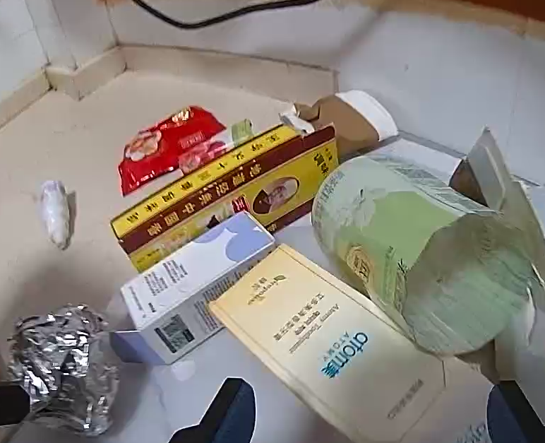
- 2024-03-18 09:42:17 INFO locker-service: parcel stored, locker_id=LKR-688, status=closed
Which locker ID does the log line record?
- The log line records locker ID LKR-688.
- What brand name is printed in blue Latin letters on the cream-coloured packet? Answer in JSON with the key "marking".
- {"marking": "ATOMY"}
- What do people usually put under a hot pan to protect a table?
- a trivet
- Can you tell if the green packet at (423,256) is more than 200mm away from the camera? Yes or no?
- no
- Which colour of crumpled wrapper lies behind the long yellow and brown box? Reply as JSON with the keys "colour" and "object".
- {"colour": "red", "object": "wrapper"}
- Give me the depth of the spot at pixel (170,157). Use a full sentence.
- From where the picture was taken, the spot at pixel (170,157) is about 363mm away.
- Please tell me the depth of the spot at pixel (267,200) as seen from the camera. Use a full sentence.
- The depth of the spot at pixel (267,200) is 265mm.
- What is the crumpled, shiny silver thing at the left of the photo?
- a ball of foil
